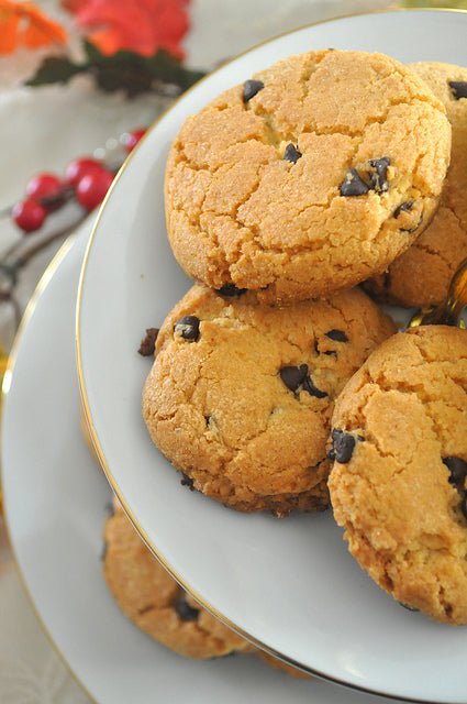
Estimate the distance from the camera to the cookie at (306, 175). [cm]
27.8 cm

How far from the camera would you say the berry cluster at (67, 188) is? [cm]
41.6 cm

Give me the range from the camera to the green leaf at (119, 70). [cm]
42.9 cm

is pixel (3, 155) nearer to camera compared to pixel (240, 311)
no

Give me the range from the camera to pixel (245, 194). [cm]
28.1 cm

How far is it from the berry cluster at (67, 188) over to the cookie at (306, 175)? [cm]
15.7 cm

Please report the distance between the lens and pixel (199, 180). [cm]
28.8 cm

